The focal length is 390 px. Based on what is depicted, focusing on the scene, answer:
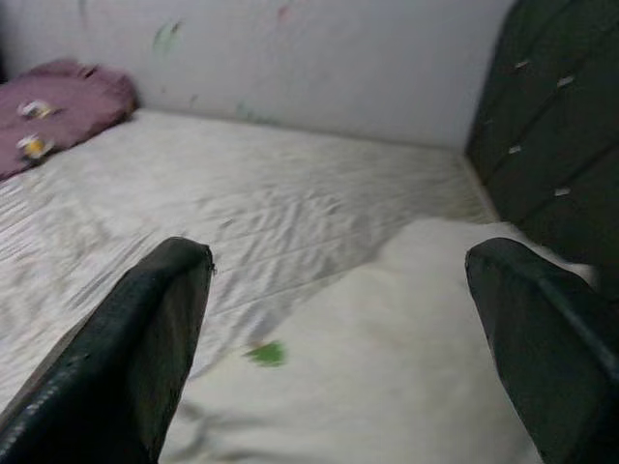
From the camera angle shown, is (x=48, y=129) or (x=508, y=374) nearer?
(x=508, y=374)

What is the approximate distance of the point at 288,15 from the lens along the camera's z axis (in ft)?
4.15

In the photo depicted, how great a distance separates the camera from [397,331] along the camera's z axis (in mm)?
415

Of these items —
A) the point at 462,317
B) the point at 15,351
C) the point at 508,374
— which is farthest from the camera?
the point at 15,351

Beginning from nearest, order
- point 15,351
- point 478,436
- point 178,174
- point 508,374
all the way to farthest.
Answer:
point 508,374 → point 478,436 → point 15,351 → point 178,174

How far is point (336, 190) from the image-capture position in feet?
3.38

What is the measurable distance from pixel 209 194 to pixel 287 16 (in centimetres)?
69.8

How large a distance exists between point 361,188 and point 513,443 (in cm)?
76.8

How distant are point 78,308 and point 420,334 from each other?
1.709 feet

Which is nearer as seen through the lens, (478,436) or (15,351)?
(478,436)

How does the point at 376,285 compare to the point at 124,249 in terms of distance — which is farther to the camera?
the point at 124,249

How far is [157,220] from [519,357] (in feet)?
2.81

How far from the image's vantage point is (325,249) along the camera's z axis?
803 millimetres

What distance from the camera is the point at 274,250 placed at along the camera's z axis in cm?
78.9

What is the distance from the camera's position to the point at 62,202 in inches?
34.77

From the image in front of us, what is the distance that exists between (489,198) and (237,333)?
75.9 centimetres

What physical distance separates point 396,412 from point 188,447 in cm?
24.5

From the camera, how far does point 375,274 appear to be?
0.51 m

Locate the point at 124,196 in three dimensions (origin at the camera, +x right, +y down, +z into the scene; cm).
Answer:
(-43.6, -7.8, 92.3)

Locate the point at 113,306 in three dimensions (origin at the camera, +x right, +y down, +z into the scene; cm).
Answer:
(-3.3, 1.3, 6.6)

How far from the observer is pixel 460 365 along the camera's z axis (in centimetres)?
38.7

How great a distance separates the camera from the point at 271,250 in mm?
789

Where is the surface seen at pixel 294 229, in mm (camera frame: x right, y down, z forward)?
(-33, 0, 861)
